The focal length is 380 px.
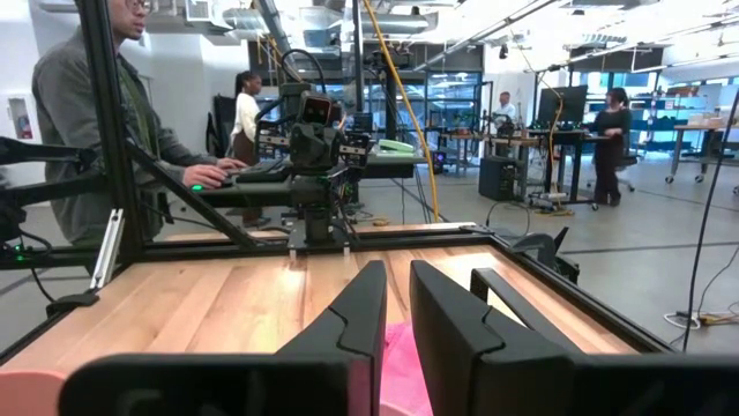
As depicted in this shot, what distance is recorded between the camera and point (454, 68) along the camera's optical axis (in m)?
5.633

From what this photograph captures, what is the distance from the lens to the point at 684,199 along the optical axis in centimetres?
498.1

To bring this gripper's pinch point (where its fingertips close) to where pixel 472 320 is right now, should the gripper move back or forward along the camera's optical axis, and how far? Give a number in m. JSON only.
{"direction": "back", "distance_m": 0.040}

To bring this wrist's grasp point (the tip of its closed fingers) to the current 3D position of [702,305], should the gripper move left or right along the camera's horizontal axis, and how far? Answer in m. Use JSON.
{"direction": "right", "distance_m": 2.121}

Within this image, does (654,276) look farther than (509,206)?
No

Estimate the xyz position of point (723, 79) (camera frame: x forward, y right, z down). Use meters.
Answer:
(4.938, 4.726, -1.771)

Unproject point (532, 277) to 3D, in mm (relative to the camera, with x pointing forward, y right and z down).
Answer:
(661, 292, 116)

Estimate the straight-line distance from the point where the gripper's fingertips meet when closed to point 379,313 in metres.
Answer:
0.037

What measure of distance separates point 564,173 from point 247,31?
4.827 meters

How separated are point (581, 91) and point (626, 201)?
5.561ft

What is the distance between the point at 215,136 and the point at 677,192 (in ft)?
22.189

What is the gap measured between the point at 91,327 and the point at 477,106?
5791mm

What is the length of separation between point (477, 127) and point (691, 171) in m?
3.258

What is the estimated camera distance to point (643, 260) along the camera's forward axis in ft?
10.081

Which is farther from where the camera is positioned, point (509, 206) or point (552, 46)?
point (552, 46)

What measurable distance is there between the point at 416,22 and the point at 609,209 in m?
3.637

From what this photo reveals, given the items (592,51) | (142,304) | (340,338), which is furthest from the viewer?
(592,51)

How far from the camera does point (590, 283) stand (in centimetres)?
267.3

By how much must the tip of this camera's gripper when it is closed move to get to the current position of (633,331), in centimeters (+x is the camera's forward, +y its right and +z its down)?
(34.6, 31.5, 12.7)

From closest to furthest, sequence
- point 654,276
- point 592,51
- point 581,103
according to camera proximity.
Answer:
point 654,276, point 581,103, point 592,51

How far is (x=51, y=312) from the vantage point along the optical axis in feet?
1.769

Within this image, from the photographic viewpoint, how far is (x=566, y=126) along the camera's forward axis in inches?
181.29

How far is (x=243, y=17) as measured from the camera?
519.0cm

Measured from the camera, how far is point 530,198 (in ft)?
15.768

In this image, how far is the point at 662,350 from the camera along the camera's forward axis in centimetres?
41.2

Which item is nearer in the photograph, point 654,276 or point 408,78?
point 654,276

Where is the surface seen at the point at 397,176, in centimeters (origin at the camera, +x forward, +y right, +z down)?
(120.0, 9.5, -11.5)
